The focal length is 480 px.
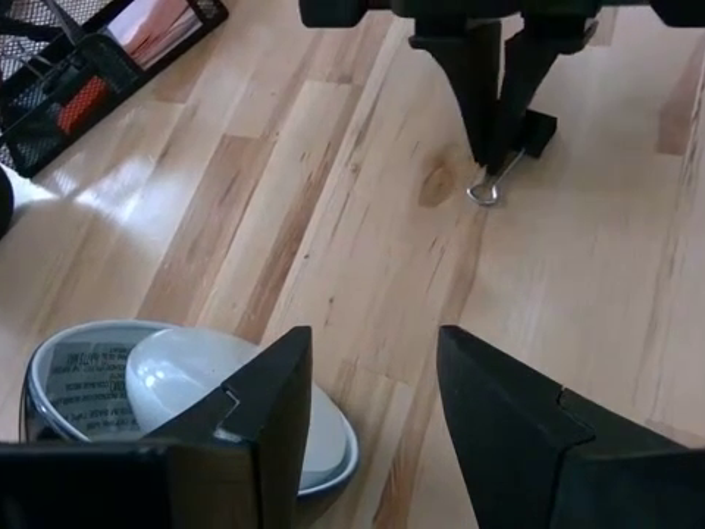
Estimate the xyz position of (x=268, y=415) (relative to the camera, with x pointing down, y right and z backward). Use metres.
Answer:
(0.020, -0.012, -0.064)

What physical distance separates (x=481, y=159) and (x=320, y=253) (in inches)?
4.03

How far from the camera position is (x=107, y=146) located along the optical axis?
35.6 cm

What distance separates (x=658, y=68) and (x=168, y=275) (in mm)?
306

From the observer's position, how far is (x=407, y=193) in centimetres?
27.3

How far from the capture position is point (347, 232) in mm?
275

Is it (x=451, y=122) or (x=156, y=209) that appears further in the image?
(x=156, y=209)

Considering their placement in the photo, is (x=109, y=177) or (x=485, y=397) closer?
(x=485, y=397)

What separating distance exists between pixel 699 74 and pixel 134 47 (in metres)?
0.363

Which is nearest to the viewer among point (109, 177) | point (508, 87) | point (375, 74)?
point (508, 87)

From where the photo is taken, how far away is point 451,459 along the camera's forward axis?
21.9 cm

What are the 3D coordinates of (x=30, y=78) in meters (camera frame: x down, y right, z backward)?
(-0.146, -0.254, -0.366)

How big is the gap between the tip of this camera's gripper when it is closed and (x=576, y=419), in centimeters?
5.0

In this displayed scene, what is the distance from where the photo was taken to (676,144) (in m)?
0.242

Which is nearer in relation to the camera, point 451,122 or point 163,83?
point 451,122

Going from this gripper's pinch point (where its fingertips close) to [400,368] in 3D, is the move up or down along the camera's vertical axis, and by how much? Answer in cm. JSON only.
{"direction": "down", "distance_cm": 3.2}

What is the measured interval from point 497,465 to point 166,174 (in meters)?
0.311

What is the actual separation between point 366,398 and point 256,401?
7.05 inches

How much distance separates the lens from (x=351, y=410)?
23.9cm

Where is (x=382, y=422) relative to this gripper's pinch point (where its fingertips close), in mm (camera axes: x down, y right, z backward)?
(57, 7, -124)

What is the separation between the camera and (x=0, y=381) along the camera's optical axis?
0.306 m

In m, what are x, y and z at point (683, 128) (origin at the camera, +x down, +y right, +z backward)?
(-0.069, 0.168, -0.244)

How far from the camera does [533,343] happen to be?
0.747 feet

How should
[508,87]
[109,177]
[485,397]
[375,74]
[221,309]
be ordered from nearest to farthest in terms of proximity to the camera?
[485,397] → [508,87] → [221,309] → [375,74] → [109,177]

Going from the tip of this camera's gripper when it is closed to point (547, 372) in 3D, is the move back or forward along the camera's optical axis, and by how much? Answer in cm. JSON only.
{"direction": "forward", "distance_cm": 11.2}

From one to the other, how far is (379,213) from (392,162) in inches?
1.34

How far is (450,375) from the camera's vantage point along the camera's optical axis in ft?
0.313
